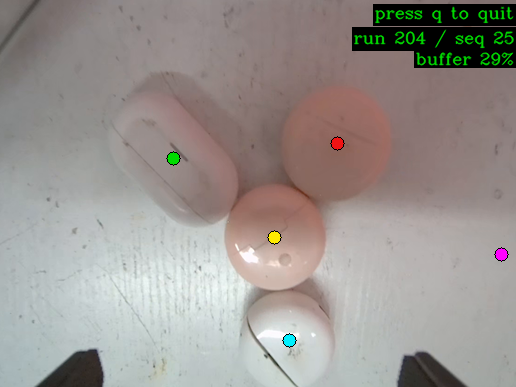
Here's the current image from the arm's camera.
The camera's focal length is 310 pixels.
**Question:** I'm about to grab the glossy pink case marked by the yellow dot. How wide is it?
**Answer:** Roughly 4.8 centimetres.

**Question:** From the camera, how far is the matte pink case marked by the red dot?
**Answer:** Roughly 13.6 centimetres from the viewpoint.

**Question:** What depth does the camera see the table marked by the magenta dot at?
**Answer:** Depth: 16.4 centimetres.

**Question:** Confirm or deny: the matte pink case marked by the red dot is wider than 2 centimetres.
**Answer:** Yes.

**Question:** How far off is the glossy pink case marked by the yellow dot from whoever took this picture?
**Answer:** Maybe 14.5 centimetres.

